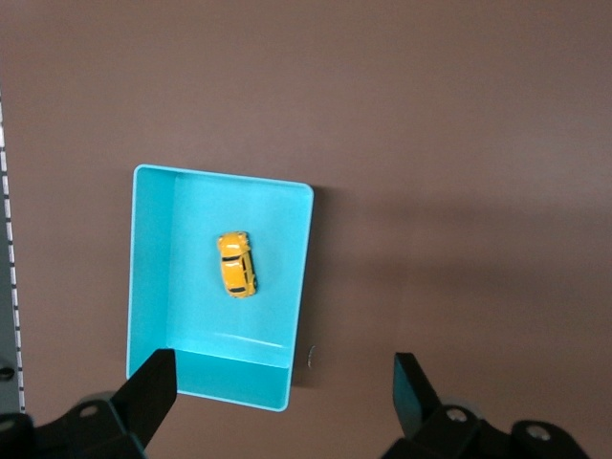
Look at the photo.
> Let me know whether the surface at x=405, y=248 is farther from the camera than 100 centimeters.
No
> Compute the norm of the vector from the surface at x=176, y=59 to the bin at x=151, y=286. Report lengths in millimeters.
Approximately 352 millimeters
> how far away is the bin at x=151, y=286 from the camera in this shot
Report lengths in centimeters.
Approximately 57.9 centimeters
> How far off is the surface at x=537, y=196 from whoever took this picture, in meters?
Approximately 0.538 meters
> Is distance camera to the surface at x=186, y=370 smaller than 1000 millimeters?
Yes
